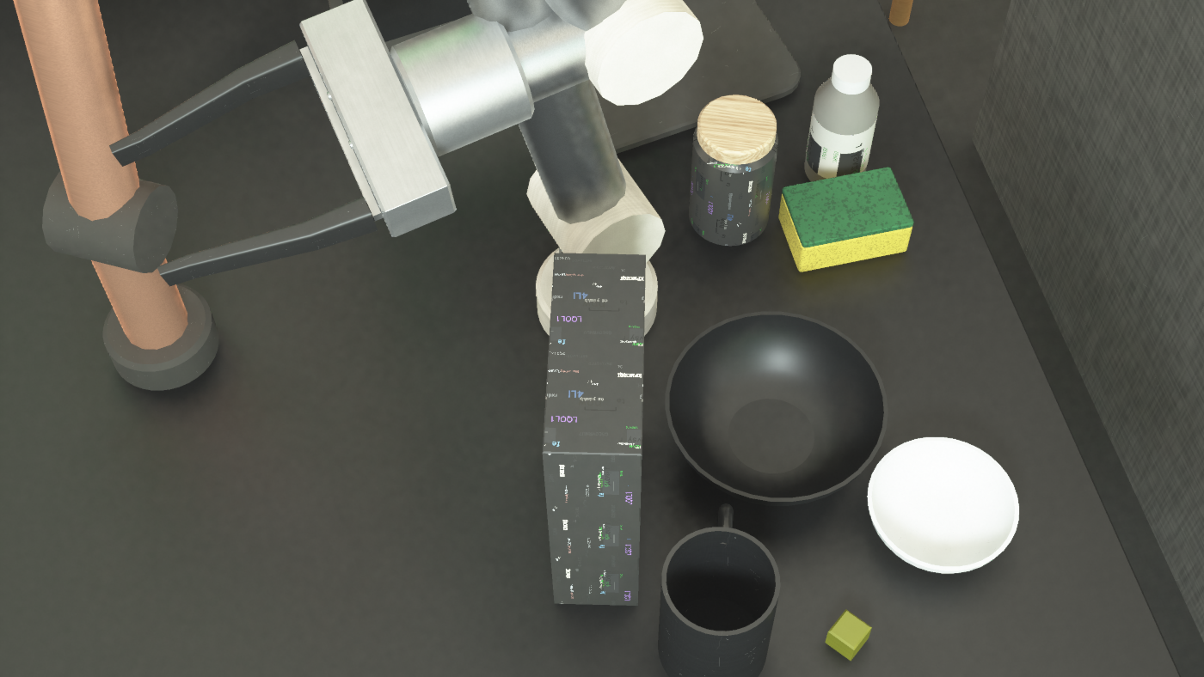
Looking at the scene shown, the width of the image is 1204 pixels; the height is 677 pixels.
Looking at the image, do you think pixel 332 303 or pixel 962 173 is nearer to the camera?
pixel 332 303

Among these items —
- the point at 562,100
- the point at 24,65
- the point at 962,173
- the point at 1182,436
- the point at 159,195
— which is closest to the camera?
the point at 562,100

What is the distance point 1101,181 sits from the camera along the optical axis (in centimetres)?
179.6

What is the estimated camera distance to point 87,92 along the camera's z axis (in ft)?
3.316

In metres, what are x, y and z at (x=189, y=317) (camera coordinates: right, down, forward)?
(-0.314, -0.016, 1.230)

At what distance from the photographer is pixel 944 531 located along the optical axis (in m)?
1.160

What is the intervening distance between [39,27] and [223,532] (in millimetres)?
388

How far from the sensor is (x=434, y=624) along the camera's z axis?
1128 mm

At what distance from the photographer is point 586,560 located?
42.32 inches

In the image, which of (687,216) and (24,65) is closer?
(687,216)

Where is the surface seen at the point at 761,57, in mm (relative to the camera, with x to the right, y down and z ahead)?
(139, -245, 1406)

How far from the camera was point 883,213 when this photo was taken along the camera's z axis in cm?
127.4

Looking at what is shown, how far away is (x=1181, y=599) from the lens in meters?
1.792

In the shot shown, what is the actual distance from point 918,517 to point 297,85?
650 mm

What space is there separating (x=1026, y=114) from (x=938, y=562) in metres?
0.969

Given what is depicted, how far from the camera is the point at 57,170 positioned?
135.5 centimetres

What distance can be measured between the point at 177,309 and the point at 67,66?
0.256 metres
